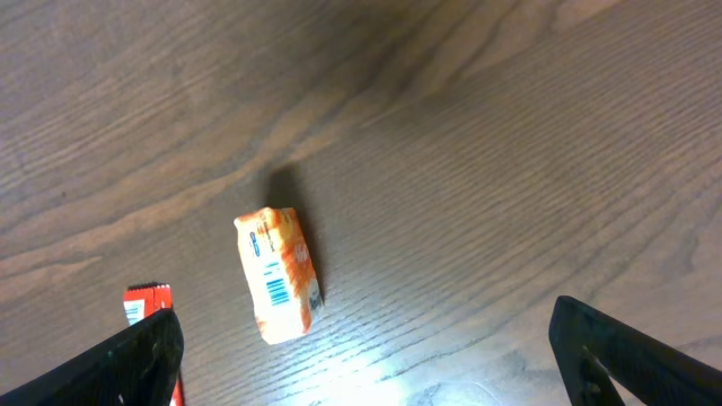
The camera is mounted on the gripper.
Query: Would the red packet at (147, 298) get closer to the centre if the camera's view shifted left?
Result: yes
Query: Would a person facing the camera need to reach to their left to get the red packet at (147, 298)?
Result: no
